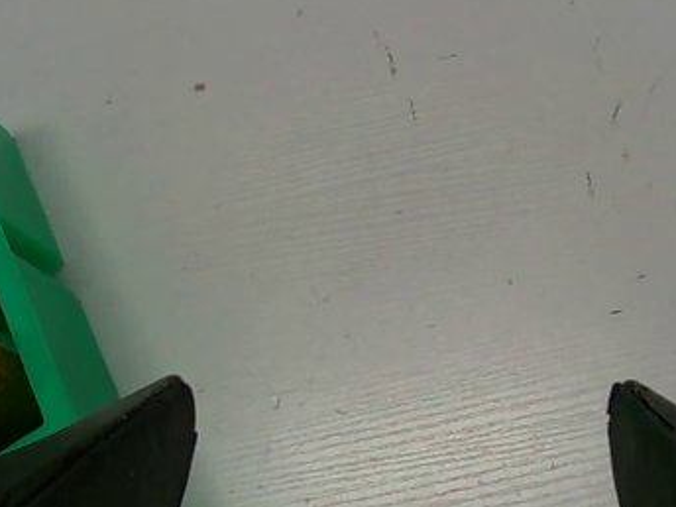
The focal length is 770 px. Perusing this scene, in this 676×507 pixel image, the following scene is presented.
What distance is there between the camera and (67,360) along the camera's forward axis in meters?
0.351

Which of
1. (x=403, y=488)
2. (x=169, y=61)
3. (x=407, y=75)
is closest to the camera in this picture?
(x=403, y=488)

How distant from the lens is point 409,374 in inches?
14.10

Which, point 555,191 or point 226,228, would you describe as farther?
point 226,228

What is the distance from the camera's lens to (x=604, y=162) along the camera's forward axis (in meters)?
0.379

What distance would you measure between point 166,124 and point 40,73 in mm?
99

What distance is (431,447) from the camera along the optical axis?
34.1 centimetres

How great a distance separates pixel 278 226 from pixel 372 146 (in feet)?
0.217

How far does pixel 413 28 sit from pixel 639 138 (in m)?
0.144

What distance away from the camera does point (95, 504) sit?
4.26 inches

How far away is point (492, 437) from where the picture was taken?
0.335m

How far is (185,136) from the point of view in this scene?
45.2cm

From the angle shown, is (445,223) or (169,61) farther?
(169,61)

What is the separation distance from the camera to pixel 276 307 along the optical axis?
0.391 metres

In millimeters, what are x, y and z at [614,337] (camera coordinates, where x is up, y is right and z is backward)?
(-38, 127, -340)

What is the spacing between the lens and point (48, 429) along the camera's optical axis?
304 mm

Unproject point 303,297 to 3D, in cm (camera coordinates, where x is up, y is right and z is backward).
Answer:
(-2.3, -1.6, -39.0)

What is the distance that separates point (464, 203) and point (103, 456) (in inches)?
11.79

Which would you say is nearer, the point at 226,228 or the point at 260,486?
the point at 260,486

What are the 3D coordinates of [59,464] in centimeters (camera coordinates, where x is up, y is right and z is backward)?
(-2.7, -3.5, -10.1)

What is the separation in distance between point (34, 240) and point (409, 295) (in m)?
0.188

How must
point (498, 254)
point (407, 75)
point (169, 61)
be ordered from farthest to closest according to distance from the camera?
point (169, 61)
point (407, 75)
point (498, 254)

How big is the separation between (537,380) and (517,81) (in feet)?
0.545
